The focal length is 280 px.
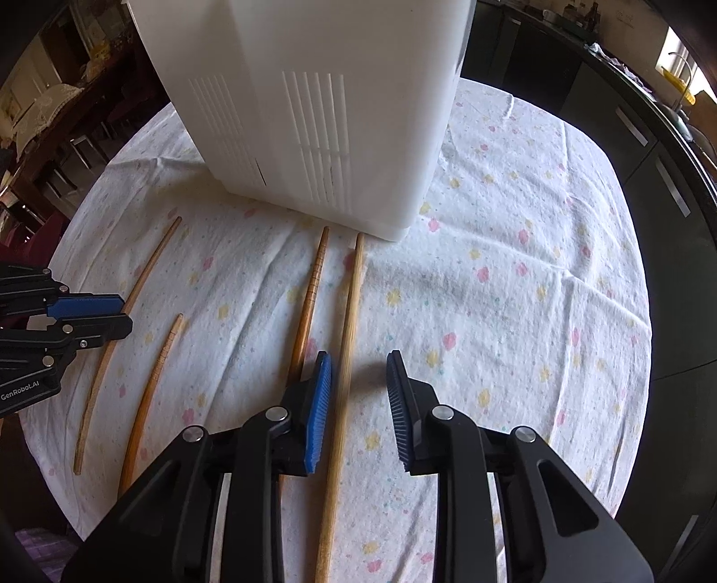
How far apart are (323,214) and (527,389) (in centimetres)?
14.7

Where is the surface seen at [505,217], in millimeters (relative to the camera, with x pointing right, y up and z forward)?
(98, 51, 157)

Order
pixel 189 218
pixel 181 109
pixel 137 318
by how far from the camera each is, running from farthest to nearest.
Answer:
pixel 189 218 > pixel 137 318 > pixel 181 109

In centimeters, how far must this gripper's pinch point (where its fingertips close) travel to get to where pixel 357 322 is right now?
2.5

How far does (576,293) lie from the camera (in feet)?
0.447

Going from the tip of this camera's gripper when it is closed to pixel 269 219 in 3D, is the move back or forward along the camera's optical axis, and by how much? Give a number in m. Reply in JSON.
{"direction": "forward", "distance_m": 0.029}

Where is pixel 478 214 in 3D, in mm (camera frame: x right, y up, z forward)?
(77, 52, 157)

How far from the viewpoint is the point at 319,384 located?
9.9cm

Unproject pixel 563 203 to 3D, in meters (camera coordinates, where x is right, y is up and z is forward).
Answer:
(0.163, 0.073, 0.164)

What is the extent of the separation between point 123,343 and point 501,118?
37.0cm

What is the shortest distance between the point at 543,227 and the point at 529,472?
16.3 centimetres

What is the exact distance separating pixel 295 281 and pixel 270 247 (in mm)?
27

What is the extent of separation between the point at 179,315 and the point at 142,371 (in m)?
0.046

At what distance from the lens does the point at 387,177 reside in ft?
0.336

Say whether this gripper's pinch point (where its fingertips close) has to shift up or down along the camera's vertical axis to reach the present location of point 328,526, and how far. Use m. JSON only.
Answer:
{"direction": "down", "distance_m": 0.075}

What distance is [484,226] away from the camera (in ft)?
0.506

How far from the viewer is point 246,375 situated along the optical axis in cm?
12.7

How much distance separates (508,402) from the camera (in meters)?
0.118

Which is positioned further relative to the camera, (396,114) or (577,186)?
(577,186)

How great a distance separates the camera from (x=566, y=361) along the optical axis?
123mm

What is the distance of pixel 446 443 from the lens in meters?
0.069

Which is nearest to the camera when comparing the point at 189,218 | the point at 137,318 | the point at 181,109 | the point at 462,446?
the point at 462,446

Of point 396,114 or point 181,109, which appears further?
point 181,109

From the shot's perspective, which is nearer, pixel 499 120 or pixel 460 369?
pixel 460 369

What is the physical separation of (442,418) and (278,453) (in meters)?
0.049

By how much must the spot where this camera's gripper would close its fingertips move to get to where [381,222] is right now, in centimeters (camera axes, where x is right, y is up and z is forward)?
(1.1, 7.3, 0.5)

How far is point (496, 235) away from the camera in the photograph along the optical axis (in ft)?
0.497
